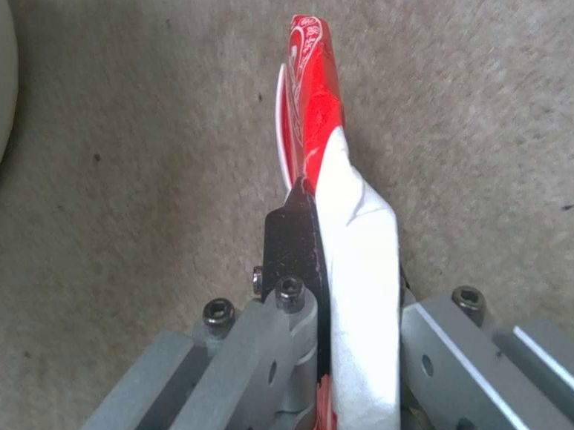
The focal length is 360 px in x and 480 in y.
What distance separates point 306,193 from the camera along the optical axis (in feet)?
0.39

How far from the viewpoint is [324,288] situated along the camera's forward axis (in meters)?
0.10

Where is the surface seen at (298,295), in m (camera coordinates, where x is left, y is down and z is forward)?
(-0.003, 0.014, 0.087)

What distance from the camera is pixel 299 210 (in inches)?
4.53

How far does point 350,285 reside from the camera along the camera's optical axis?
0.10m

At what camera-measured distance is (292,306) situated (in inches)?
3.45

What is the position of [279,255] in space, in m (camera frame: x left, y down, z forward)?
(0.002, 0.009, 0.105)

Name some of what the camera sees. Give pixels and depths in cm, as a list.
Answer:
- wrapper (315, 113): 12.5 cm

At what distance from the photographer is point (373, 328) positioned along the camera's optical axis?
0.09 meters

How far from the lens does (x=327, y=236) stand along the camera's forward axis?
0.10 m

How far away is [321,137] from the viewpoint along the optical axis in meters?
0.12
